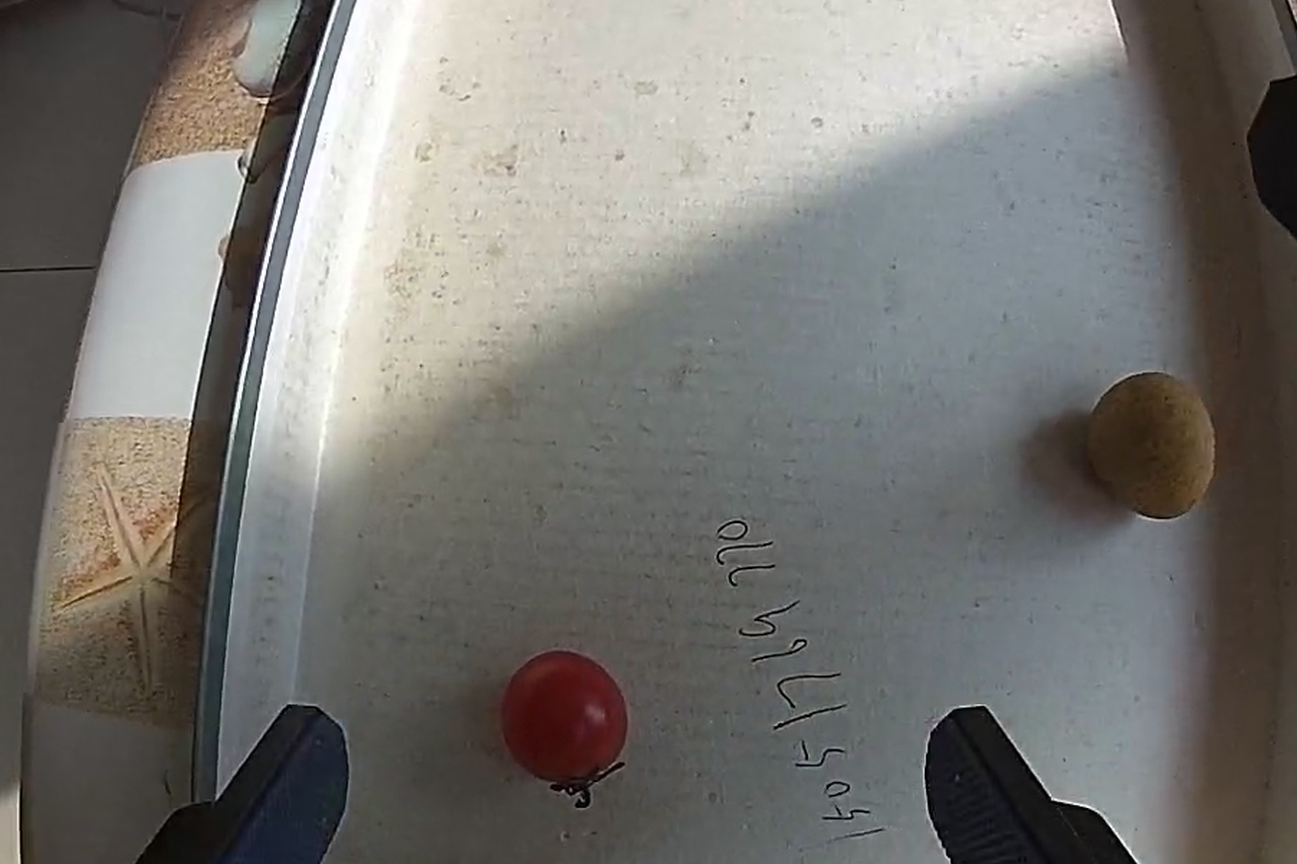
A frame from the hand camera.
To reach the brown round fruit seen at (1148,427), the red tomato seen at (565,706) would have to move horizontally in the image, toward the right.
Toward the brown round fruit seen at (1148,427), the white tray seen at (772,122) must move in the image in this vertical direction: down.
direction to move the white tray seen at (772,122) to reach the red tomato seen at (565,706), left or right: left
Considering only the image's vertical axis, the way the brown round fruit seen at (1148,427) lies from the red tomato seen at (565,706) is up.
